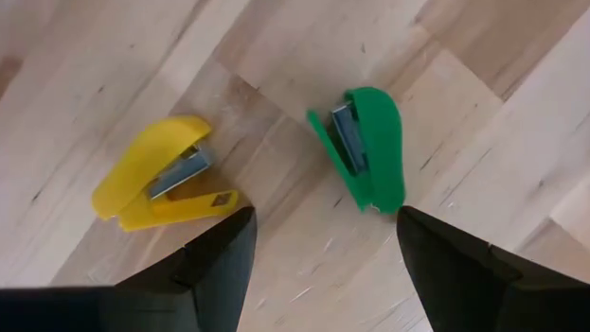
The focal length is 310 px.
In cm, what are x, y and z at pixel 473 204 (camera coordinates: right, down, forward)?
(6.5, 1.4, 11.0)

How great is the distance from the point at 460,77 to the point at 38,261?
157mm

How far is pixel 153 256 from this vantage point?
0.356ft

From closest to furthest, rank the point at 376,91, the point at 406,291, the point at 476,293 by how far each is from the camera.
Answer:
the point at 476,293 → the point at 376,91 → the point at 406,291

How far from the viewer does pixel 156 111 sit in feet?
0.322

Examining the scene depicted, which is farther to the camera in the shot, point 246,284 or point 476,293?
point 246,284

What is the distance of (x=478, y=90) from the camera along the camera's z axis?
10.1 centimetres

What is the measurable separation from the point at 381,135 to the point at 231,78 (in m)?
0.049

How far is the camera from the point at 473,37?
0.097 metres

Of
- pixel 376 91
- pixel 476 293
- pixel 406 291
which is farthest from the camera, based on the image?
pixel 406 291

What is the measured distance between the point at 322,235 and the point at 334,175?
0.074 ft

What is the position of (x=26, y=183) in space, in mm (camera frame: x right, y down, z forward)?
(-88, 6, 101)

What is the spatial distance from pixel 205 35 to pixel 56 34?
44 mm

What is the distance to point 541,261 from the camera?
0.382 feet

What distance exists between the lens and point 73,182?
0.334 feet

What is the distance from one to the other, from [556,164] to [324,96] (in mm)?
88

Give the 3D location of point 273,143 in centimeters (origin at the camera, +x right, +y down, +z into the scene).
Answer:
(-0.7, -0.8, 10.2)

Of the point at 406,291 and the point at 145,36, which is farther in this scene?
the point at 406,291

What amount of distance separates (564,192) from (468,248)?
7.0cm

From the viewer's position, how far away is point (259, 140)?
0.333 ft

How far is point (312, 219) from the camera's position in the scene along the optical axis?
108 mm

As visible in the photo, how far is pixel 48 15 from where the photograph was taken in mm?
91
